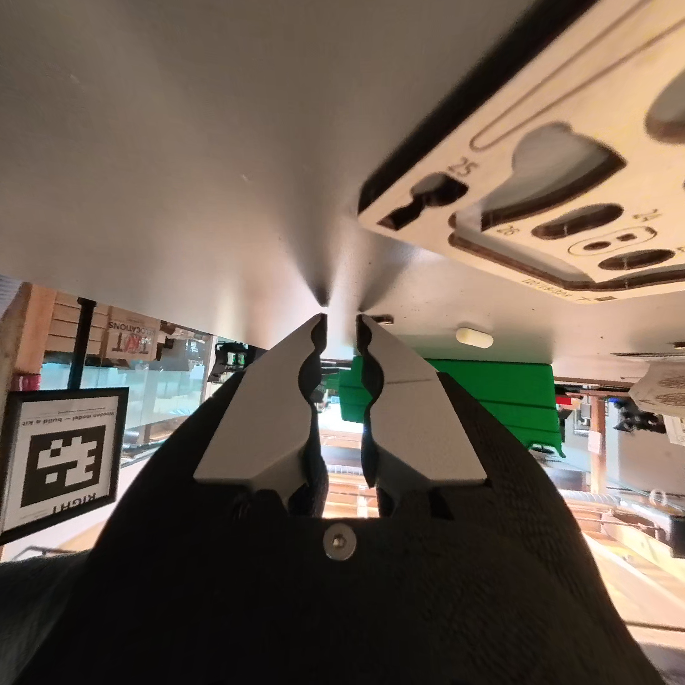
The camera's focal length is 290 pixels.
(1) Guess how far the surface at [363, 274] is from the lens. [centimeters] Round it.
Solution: Maybe 9 centimeters.
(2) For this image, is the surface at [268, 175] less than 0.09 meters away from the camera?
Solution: yes
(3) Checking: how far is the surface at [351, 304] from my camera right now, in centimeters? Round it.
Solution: Approximately 14 centimeters.
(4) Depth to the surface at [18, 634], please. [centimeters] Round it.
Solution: Looks like 22 centimeters.
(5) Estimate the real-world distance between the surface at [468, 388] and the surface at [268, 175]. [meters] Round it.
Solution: My estimate is 0.38 meters.
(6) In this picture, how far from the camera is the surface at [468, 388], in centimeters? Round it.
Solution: Close to 38 centimeters.
